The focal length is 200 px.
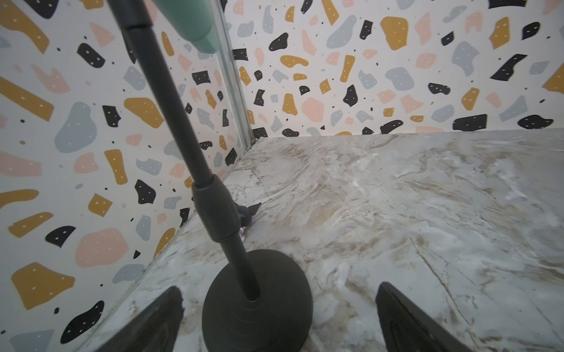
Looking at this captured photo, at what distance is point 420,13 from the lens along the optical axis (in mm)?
353

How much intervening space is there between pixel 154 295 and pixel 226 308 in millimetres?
112

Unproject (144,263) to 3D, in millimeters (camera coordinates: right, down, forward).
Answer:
(-231, 125, 338)

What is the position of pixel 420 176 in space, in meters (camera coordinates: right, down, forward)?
(0.234, -0.014, 0.322)

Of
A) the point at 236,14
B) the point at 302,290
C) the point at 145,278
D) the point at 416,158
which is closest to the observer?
the point at 302,290

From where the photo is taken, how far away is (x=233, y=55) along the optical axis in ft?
1.612

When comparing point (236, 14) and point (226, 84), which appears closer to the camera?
point (236, 14)

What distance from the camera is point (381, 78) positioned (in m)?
0.425

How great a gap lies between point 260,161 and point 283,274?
0.289 m

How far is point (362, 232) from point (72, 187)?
1.235 feet

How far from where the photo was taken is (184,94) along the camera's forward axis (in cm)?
40.4

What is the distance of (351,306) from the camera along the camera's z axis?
0.194 metres

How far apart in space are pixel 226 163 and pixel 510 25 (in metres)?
0.604

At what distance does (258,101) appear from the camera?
0.543 metres

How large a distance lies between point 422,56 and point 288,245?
0.429 m

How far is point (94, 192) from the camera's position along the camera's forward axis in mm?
271

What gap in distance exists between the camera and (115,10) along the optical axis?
7.7cm

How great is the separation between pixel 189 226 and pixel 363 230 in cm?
27.0

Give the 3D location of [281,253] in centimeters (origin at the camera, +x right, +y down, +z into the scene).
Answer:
(0.4, 7.7, 24.1)

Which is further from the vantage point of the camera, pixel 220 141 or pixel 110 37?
pixel 220 141

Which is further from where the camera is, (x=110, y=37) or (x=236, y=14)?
(x=236, y=14)

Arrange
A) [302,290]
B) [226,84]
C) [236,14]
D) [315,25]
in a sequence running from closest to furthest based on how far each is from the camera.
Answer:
[302,290], [315,25], [236,14], [226,84]

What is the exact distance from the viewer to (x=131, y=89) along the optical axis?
0.311m
